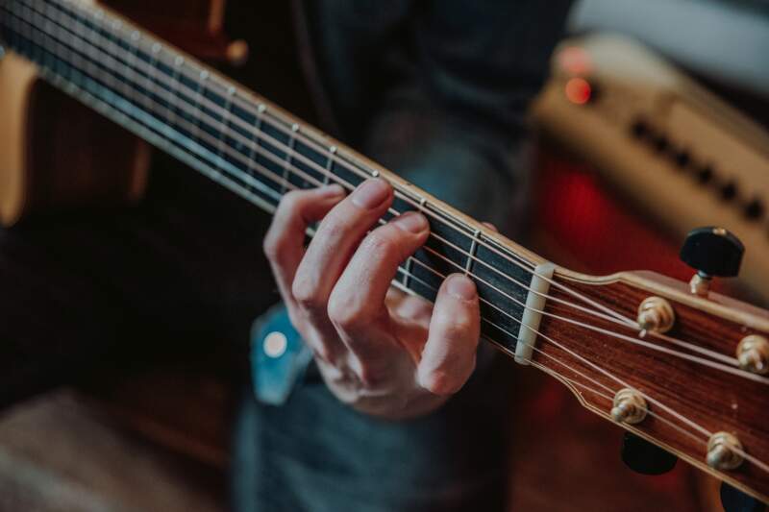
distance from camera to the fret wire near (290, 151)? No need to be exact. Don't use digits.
Sixty-nine centimetres

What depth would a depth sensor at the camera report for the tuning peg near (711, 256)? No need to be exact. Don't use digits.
Fifty-five centimetres

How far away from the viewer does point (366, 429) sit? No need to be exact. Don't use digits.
Eighty-seven centimetres

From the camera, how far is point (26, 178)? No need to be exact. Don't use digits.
Ninety centimetres

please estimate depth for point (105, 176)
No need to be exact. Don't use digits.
Ninety-three centimetres

